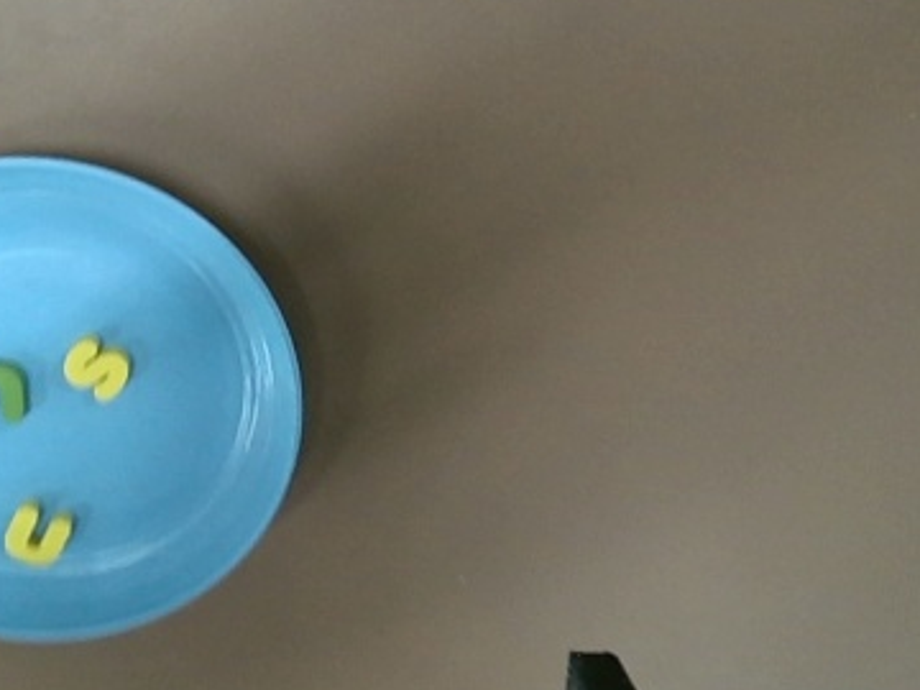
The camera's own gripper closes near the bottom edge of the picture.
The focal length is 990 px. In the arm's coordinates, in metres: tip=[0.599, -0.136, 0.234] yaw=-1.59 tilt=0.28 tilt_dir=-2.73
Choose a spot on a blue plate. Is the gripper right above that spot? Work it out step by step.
Blue plate: pixel (11, 261)
Going straight down, the gripper lands at: (242, 277)
Error right in the image ≈ -0.086 m
Error up in the image ≈ 0.005 m
Image right, in the arm's axes = (cos(yaw), sin(yaw)) = (cos(-1.59), sin(-1.59)) = (-0.019, -1.000)
Image up, in the arm's axes = (-sin(yaw), cos(yaw)) = (1.000, -0.019)
Move = error right * image right + error up * image up = -0.086 * (-0.019, -1.000) + 0.005 * (1.000, -0.019) = (0.007, 0.086) m
New position = tip + move = (0.599, -0.136) + (0.007, 0.086) = (0.606, -0.050) m
Distance to move = sqrt(0.007^2 + 0.086^2) = 0.086 m
Lined up (within 0.02 m)? 0.086 >= 0.02, so no
